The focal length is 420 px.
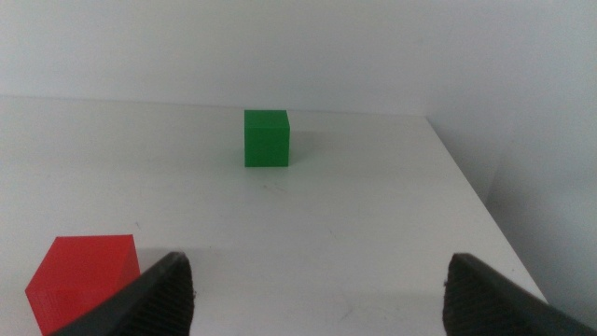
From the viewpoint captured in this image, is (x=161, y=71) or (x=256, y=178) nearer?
(x=256, y=178)

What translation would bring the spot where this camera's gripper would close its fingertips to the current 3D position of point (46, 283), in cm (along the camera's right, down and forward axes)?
(-15.6, 3.7, 13.3)

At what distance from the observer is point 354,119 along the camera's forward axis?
63.5 centimetres

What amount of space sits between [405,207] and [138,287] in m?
0.38

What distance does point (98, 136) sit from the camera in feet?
1.75

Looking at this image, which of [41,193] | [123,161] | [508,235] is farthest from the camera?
[508,235]

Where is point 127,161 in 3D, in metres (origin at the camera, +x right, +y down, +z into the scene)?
(-0.196, -0.007, 0.485)

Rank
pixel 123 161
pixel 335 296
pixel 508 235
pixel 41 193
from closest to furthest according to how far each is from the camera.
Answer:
pixel 335 296
pixel 41 193
pixel 123 161
pixel 508 235

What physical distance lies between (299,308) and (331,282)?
3.9cm

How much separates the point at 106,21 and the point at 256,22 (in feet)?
0.67

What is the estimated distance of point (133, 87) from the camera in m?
0.63

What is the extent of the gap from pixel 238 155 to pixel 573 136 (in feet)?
1.38

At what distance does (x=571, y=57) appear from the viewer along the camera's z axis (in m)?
0.54

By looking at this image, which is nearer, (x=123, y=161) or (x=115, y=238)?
(x=115, y=238)

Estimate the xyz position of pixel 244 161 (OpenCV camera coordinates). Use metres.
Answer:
(-0.062, -0.007, 0.487)

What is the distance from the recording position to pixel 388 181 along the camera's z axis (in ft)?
1.58

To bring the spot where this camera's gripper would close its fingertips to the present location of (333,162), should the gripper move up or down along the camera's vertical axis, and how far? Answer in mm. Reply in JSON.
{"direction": "up", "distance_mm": 37}

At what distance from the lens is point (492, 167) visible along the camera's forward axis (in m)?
0.71

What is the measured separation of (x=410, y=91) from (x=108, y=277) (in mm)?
507

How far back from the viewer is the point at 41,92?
634 mm

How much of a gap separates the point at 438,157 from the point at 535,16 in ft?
0.81

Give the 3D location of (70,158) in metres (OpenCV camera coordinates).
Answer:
(-0.259, -0.010, 0.482)

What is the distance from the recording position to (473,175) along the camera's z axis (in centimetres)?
72.1

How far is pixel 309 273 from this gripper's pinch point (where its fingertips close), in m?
0.23

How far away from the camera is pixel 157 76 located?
62.2cm

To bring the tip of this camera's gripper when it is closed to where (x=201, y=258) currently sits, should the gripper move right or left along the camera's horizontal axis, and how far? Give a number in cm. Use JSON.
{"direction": "left", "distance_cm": 8.7}
